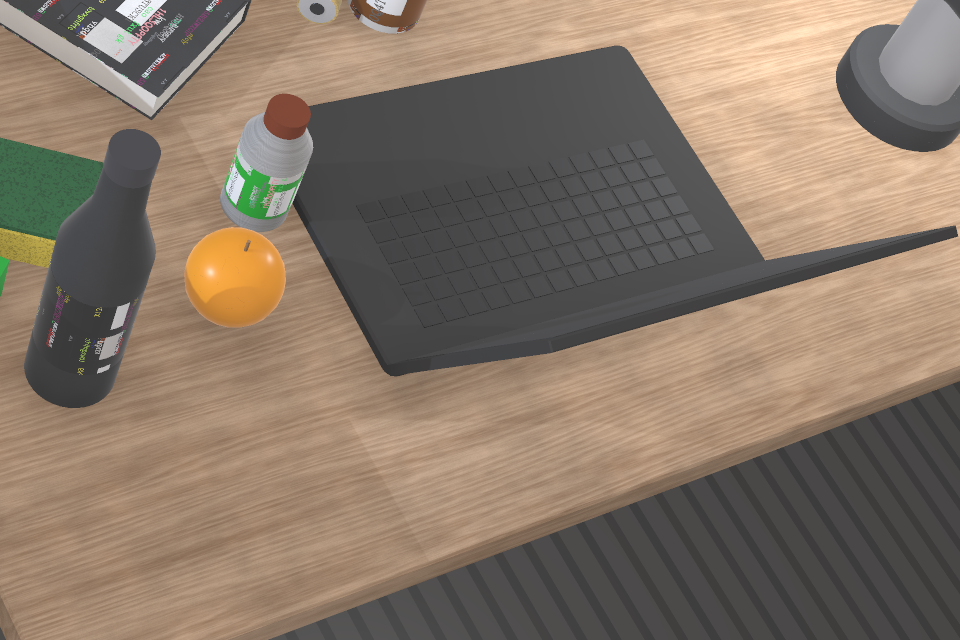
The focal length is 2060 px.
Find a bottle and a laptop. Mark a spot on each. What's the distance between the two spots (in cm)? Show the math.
Bottle: pixel (268, 165), depth: about 141.1 cm
Laptop: pixel (529, 214), depth: about 154.3 cm
Gap in the image plane: about 18.4 cm
Depth gap = 154.3 - 141.1 = 13.2 cm
Distance = sqrt(gap in the image plane^2 + depth gap^2) = sqrt(18.4^2 + 13.2^2) = 22.6 cm
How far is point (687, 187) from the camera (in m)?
1.614
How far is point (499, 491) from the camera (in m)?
1.407
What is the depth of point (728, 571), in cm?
232.1
